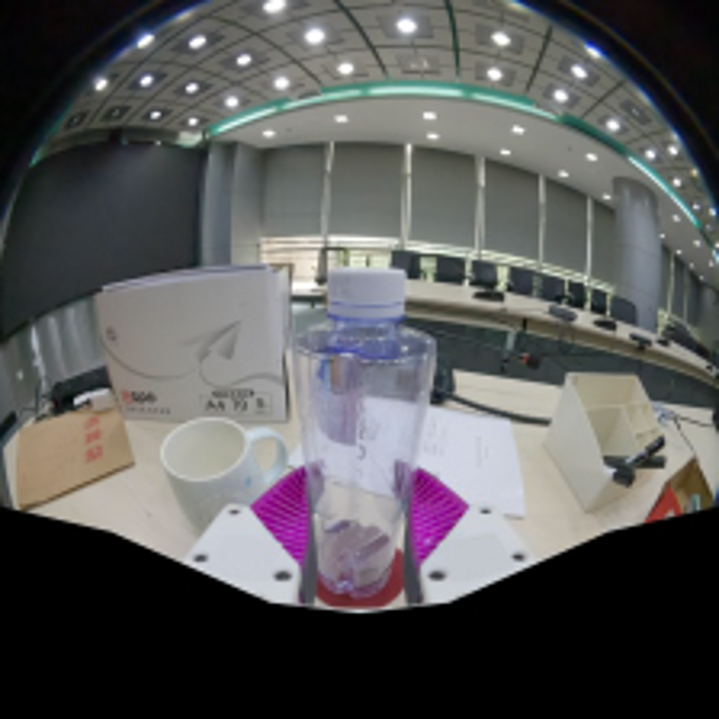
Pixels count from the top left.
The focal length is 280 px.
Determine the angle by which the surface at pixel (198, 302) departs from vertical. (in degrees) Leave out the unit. 2
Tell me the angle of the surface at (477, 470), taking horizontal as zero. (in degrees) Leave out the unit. 1
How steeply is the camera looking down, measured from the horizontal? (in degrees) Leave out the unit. 23
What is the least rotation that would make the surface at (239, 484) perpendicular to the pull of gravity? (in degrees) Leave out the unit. 83
